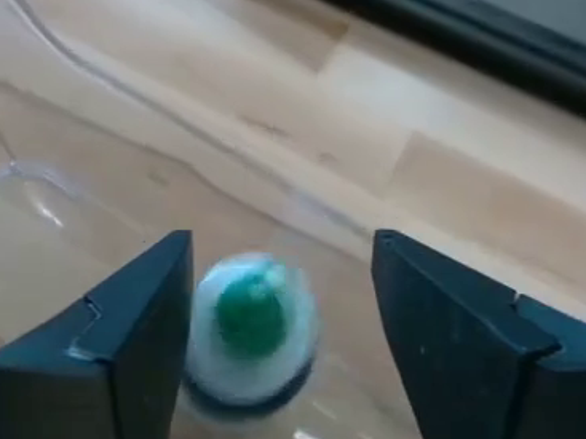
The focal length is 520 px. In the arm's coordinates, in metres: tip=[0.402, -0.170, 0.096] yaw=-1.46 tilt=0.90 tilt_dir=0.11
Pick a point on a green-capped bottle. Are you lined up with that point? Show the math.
Green-capped bottle: pixel (251, 320)
Going straight down, the gripper lands at: (271, 359)
Error right in the image ≈ -0.009 m
Error up in the image ≈ -0.012 m, after correcting for the viewing angle (in raw pixels, the point is above the landing spot)
Image right, in the arm's axes = (cos(yaw), sin(yaw)) = (cos(-1.46), sin(-1.46)) = (0.111, -0.994)
Image up, in the arm's axes = (-sin(yaw), cos(yaw)) = (0.994, 0.111)
Move = error right * image right + error up * image up = -0.009 * (0.111, -0.994) + (-0.012) * (0.994, 0.111) = (-0.013, 0.008) m
Target = tip + move = (0.402, -0.170) + (-0.013, 0.008) = (0.389, -0.162) m
Length of the move = sqrt((-0.013)^2 + 0.008^2) = 0.015 m
Lined up (within 0.02 m)? 0.015 < 0.02, so yes
